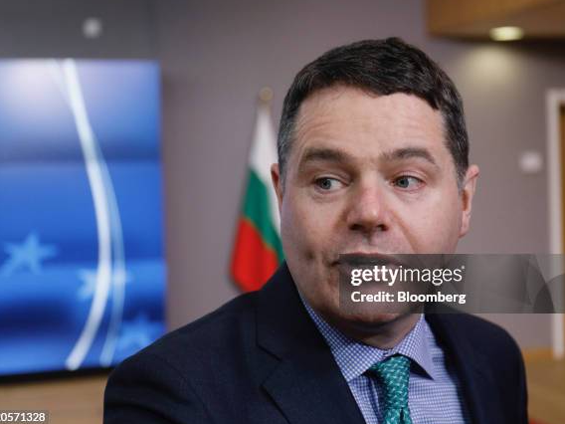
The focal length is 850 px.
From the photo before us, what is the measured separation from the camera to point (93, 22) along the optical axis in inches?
211

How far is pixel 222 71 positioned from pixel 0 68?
1.50m

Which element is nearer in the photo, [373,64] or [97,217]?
[373,64]

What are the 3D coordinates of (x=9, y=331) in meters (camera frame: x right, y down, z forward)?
(-1.68, 0.74, 5.23)

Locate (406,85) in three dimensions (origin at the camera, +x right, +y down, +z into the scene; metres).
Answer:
(0.13, -0.13, 0.86)

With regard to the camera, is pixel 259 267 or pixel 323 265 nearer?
pixel 323 265

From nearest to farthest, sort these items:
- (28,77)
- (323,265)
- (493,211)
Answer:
(323,265), (28,77), (493,211)

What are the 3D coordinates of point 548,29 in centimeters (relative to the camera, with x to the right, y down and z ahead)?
(189, -130, 602)

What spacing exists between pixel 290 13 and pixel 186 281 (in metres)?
2.04

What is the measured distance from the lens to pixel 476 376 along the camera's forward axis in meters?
1.11

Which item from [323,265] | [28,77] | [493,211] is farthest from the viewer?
[493,211]

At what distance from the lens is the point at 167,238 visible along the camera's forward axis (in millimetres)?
5909

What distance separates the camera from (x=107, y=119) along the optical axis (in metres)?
5.30

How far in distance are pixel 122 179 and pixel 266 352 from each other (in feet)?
14.7

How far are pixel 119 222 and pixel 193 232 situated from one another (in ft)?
2.34

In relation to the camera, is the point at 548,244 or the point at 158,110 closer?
the point at 158,110

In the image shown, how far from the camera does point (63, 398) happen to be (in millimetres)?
5042

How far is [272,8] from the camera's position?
236 inches

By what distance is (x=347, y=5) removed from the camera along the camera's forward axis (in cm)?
612

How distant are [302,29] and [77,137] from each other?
1839mm

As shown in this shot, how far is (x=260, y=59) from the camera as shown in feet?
19.6

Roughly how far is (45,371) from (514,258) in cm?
497

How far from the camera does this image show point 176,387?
0.91 metres
